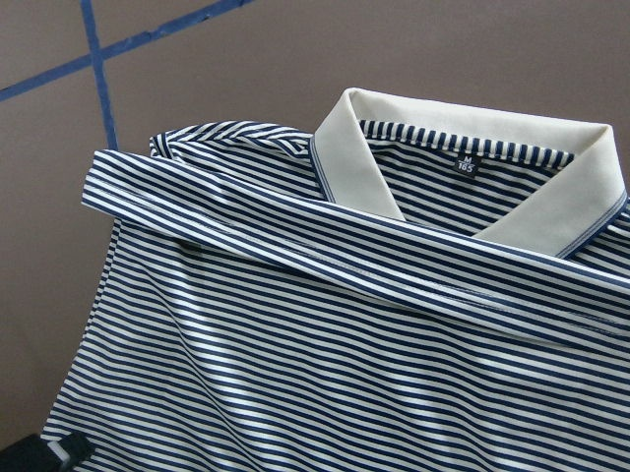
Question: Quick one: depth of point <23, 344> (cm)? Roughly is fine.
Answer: ~36 cm

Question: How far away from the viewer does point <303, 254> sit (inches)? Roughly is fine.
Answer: ~12 in

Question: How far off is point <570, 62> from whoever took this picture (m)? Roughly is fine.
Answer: ~0.27 m

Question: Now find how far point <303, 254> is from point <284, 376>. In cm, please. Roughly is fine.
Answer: ~8 cm

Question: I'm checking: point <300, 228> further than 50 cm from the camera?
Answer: No

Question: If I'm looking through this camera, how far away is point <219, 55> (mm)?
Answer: ~324 mm

